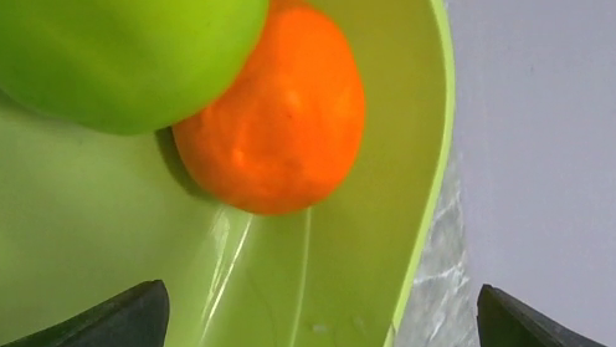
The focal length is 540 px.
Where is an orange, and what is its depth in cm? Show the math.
Location: (268, 142)
Edges: (223, 200), (345, 38)
Size in the image = sqrt((345 - 223)**2 + (200 - 38)**2) = 203 px
True size ~ 7.6 cm
Depth = focal length * true size / size in the image = 540 * 7.6 / 203 = 20.2 cm
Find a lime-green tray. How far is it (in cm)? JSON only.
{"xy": [1, 215], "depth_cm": 16.2}
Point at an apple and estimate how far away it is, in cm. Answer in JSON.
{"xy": [104, 20], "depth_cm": 11.5}
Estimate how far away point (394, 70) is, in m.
0.228
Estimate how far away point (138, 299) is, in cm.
12.8
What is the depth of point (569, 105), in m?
0.380
